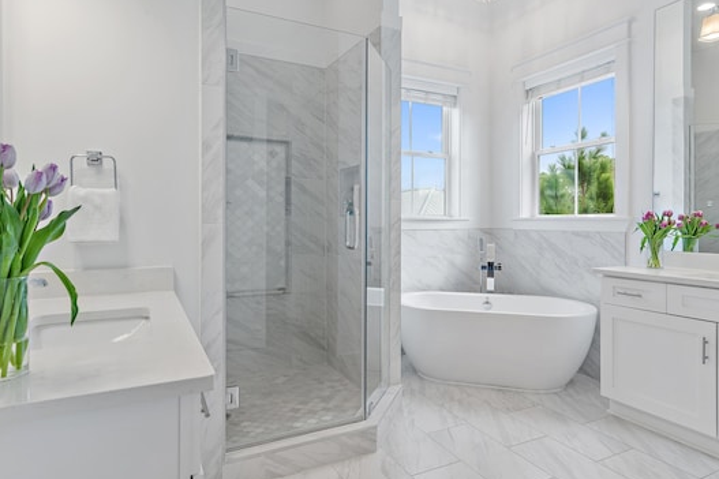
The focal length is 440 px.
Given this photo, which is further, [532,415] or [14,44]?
[532,415]

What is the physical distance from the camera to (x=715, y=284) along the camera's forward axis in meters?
2.14

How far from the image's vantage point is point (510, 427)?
8.12 feet

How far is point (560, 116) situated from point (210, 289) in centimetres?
316

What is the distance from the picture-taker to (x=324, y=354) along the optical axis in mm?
2769

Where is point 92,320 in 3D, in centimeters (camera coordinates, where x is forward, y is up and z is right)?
(144, -26, -87)

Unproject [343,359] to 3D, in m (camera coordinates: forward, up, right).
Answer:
(2.70, -0.73, -0.10)

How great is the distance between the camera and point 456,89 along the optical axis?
3.97 meters

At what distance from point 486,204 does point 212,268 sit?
117 inches

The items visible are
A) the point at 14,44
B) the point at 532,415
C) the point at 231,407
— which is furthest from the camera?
the point at 532,415

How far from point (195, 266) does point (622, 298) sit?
7.66 feet

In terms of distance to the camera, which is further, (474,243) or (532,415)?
(474,243)

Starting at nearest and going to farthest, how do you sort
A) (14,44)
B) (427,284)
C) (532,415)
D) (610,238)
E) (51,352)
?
(51,352) → (14,44) → (532,415) → (610,238) → (427,284)

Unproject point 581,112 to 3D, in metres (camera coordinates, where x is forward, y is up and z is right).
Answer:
(3.49, 1.01, 1.76)

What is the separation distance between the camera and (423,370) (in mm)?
3201

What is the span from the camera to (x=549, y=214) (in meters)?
3.72

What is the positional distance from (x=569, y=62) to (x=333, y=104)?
79.1 inches

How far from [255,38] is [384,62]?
2.66 feet

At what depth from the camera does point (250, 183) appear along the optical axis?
2.44 metres

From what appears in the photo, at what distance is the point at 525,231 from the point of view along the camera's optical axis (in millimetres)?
3829

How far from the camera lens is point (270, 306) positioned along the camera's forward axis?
265 cm

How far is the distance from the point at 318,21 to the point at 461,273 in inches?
95.1
